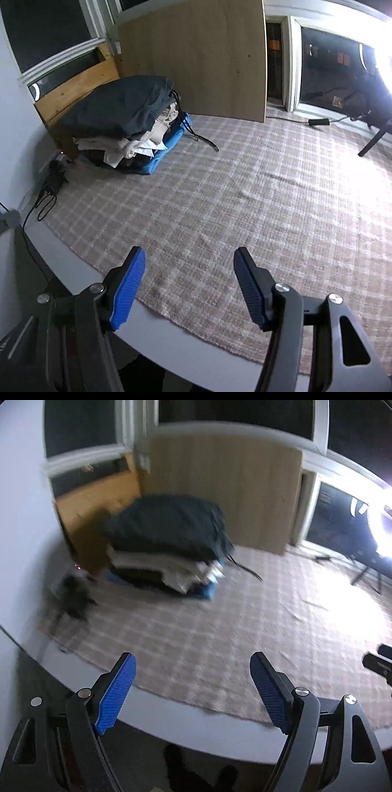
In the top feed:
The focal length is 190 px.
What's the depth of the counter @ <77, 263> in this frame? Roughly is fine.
Around 34cm

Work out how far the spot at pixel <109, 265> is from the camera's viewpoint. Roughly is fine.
Around 33cm

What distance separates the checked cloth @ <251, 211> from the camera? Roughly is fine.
Around 36cm

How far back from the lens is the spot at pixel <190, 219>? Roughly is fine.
Around 37cm

